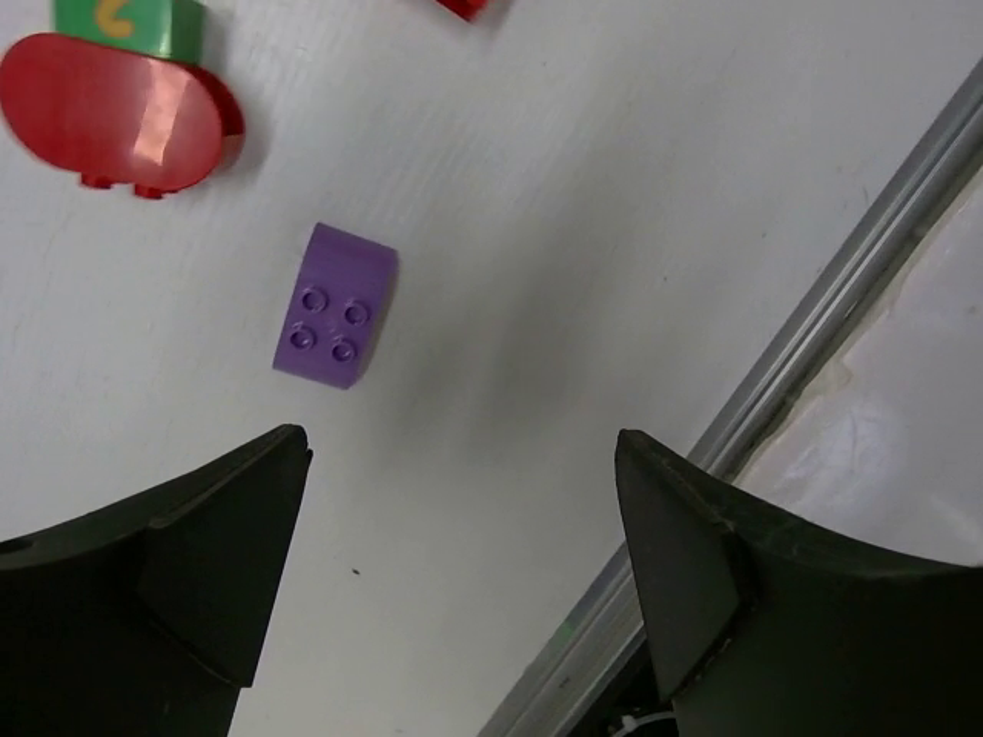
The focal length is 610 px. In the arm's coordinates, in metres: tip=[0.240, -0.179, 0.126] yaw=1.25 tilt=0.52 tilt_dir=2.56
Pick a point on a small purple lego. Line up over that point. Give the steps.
Small purple lego: pixel (346, 280)
Where the gripper would land: (430, 316)
Gap right in the picture ≈ -0.031 m
Gap up in the picture ≈ 0.020 m
Picture right, in the arm's axes = (cos(yaw), sin(yaw)) = (cos(1.25), sin(1.25)) = (0.315, 0.949)
Picture up, in the arm's axes = (-sin(yaw), cos(yaw)) = (-0.949, 0.315)
Move = gap right × picture right + gap up × picture up = -0.031 × (0.315, 0.949) + 0.020 × (-0.949, 0.315) = (-0.029, -0.023) m
Goal = tip + move = (0.240, -0.179) + (-0.029, -0.023) = (0.211, -0.202) m
Distance to move = √((-0.029)² + (-0.023)²) = 0.037 m
Lined up already (within 0.02 m)? 0.037 ≥ 0.02, so no
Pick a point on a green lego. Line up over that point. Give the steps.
Green lego: pixel (165, 29)
Where the gripper would land: (430, 316)
Gap right in the picture ≈ -0.075 m
Gap up in the picture ≈ 0.100 m
Picture right, in the arm's axes = (cos(yaw), sin(yaw)) = (cos(1.25), sin(1.25)) = (0.315, 0.949)
Picture up, in the arm's axes = (-sin(yaw), cos(yaw)) = (-0.949, 0.315)
Move = gap right × picture right + gap up × picture up = -0.075 × (0.315, 0.949) + 0.100 × (-0.949, 0.315) = (-0.119, -0.040) m
Goal = tip + move = (0.240, -0.179) + (-0.119, -0.040) = (0.121, -0.219) m
Distance to move = √((-0.119)² + (-0.040)²) = 0.126 m
Lined up already (within 0.02 m)? 0.126 ≥ 0.02, so no
